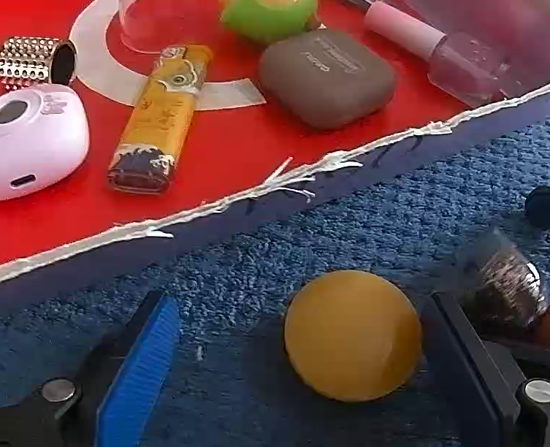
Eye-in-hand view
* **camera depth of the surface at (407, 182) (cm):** 16.6
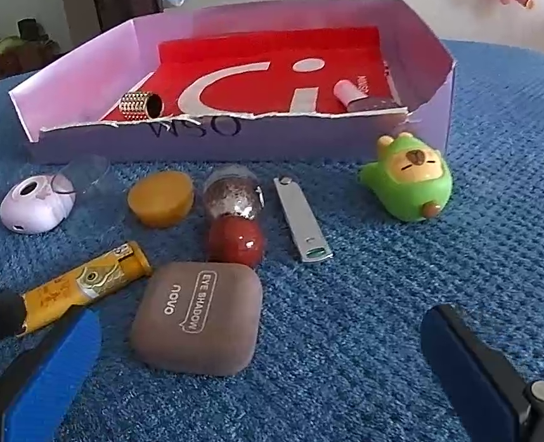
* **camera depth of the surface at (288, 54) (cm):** 39.4
